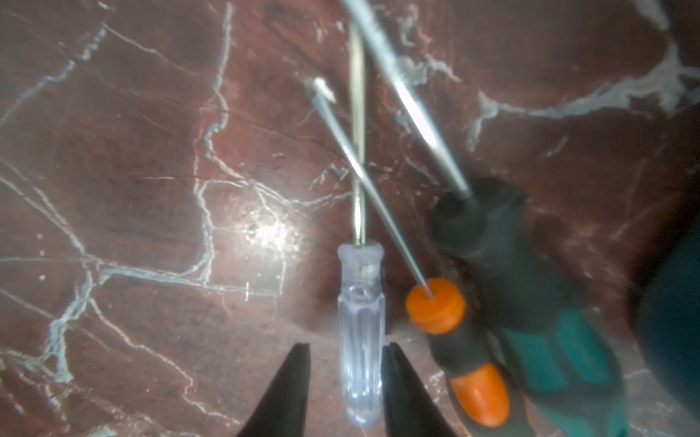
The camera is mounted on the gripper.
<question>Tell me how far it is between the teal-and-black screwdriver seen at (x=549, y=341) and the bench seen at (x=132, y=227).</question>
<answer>approximately 15 cm</answer>
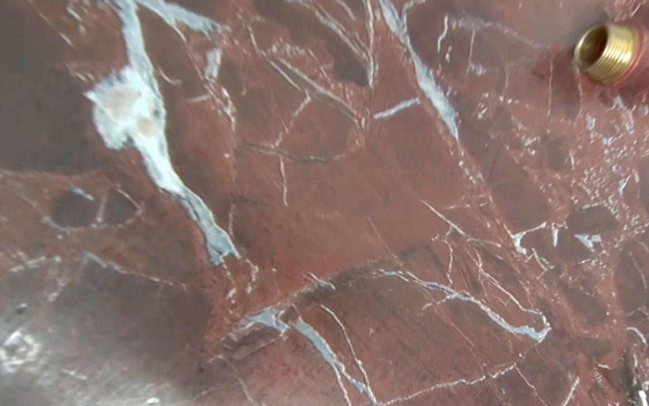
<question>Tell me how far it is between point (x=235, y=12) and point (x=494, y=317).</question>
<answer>approximately 16 cm</answer>
